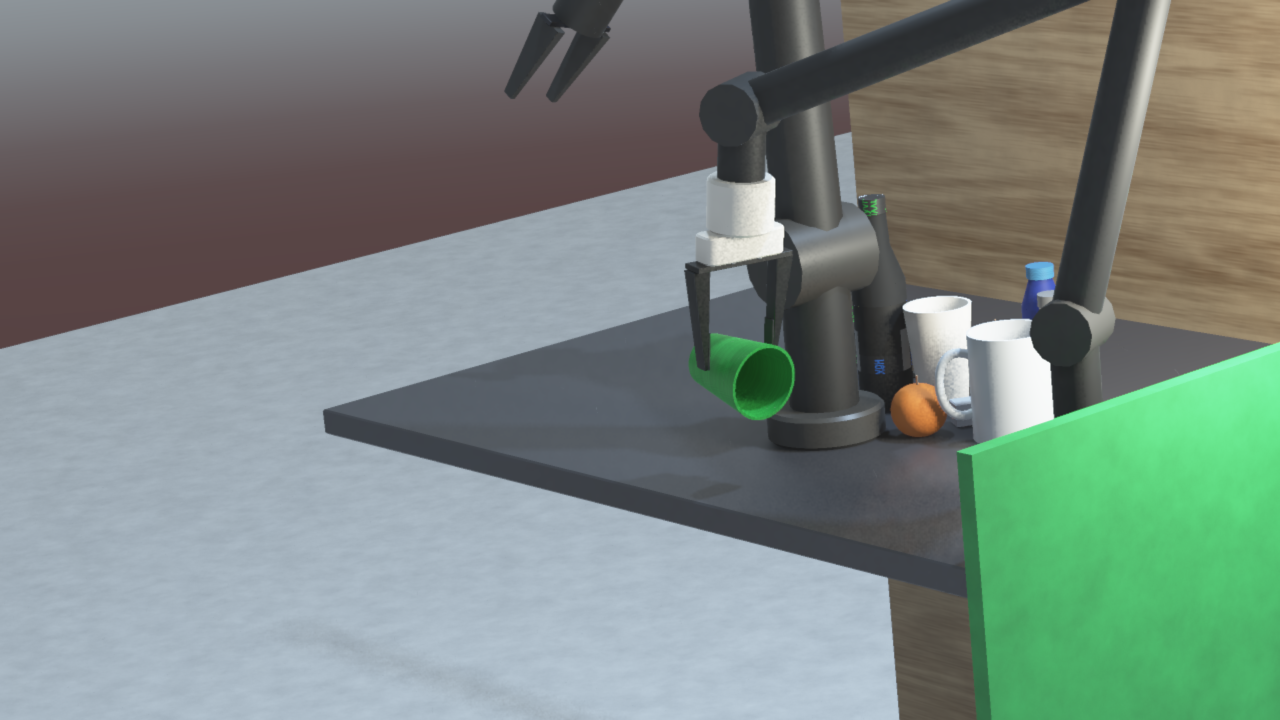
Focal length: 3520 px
> What is the Euclidean distance between the bottle at (882, 316) and the mug at (1000, 380)?
around 22 centimeters
> Looking at this photo, what's the depth of the mug at (1000, 380)?
around 364 centimeters
> How far does the camera sit from the spot at (556, 98)?
around 412 centimeters
> Please estimate how far the cup at (746, 375) lies from the spot at (97, 580).
around 301 centimeters
> From the camera's point of view, is the cup at (746, 375) or the spot at (97, 580) farther away?
the spot at (97, 580)
> Roughly how far is the spot at (556, 98) from the spot at (1043, 619) in the actual scene?
around 109 centimeters
> quick q: the bottle at (882, 316) under 270 centimeters from the cam?
no
> So how far away from us is the spot at (1034, 309) in this picture?
around 380 centimeters
